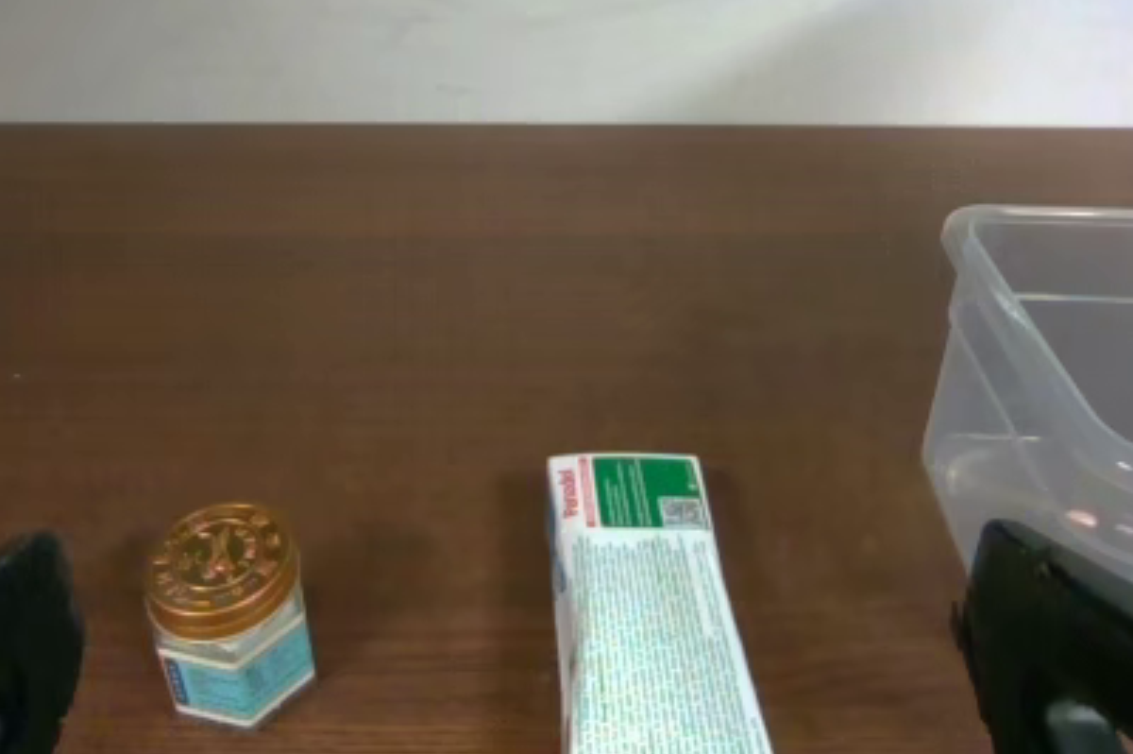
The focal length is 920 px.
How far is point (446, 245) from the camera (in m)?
0.493
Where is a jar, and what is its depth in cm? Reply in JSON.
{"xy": [222, 585], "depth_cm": 24.0}
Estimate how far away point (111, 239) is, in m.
0.495
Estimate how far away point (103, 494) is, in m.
0.334
